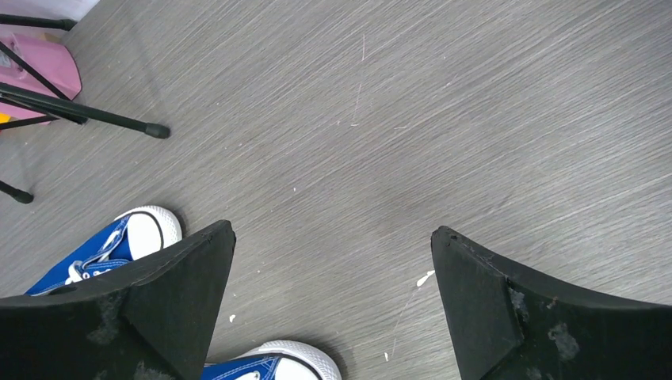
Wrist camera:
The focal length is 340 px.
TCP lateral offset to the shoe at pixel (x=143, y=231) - 23 centimetres to the left.
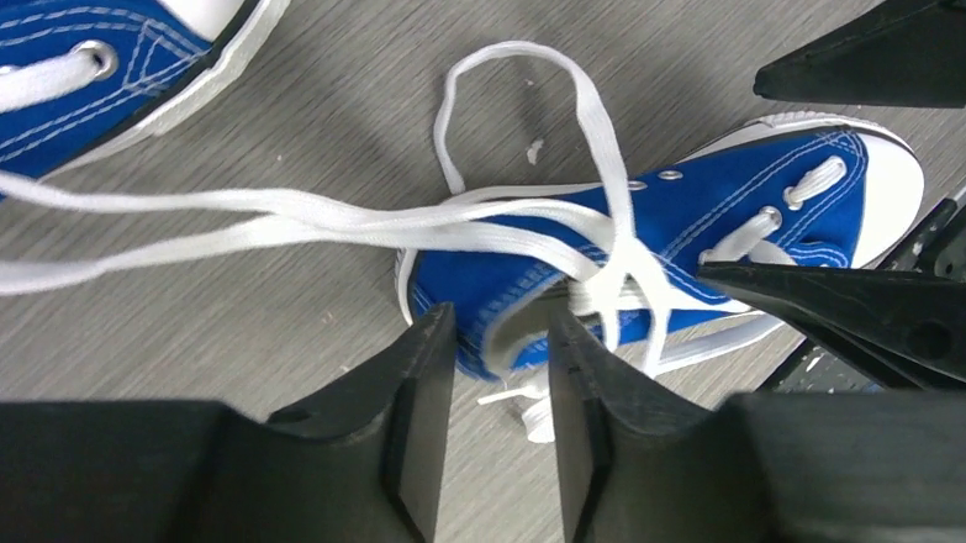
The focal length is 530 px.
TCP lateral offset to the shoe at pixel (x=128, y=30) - 9 centimetres to the left.
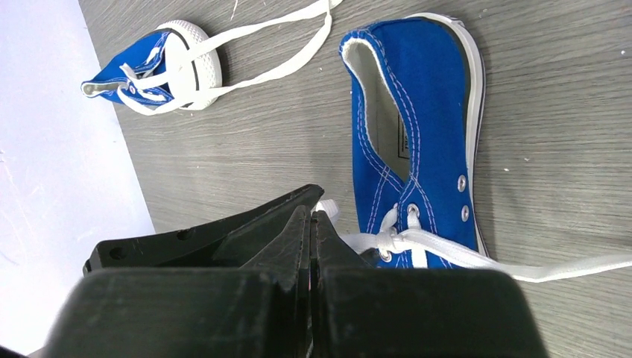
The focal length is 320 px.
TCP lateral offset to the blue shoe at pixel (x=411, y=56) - 4 centimetres to the right.
